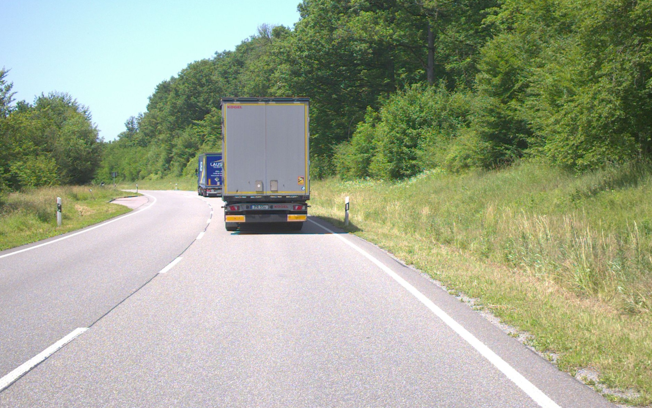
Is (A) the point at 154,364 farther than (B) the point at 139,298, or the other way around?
(B) the point at 139,298

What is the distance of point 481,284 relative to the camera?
17323 millimetres

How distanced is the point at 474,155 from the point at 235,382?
47.3 m

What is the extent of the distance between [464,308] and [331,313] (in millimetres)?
1703

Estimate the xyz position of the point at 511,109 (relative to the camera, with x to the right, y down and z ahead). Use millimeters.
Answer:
(7474, -3768, 47340)

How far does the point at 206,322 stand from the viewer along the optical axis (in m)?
13.0

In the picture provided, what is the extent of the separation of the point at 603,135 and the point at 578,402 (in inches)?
827

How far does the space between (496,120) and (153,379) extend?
133 ft

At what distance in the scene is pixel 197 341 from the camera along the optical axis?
11454 mm

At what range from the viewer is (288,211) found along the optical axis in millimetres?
34955

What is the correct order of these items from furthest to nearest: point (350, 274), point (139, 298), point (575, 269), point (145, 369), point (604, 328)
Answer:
point (350, 274)
point (575, 269)
point (139, 298)
point (604, 328)
point (145, 369)

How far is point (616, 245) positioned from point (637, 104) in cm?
1063

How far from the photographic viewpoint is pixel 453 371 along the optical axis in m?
9.64

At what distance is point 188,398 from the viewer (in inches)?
333

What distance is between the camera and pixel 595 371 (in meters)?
9.61

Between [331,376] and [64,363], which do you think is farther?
[64,363]

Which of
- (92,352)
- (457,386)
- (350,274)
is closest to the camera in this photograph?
(457,386)

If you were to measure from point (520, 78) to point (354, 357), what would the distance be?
39370 millimetres

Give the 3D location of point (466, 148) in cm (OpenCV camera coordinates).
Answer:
(683, -269, 5739)

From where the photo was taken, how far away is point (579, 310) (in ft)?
46.7

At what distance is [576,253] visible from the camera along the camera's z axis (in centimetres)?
1889

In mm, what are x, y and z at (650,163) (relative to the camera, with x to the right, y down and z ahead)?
(8166, -1004, 29666)

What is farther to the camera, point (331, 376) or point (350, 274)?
point (350, 274)
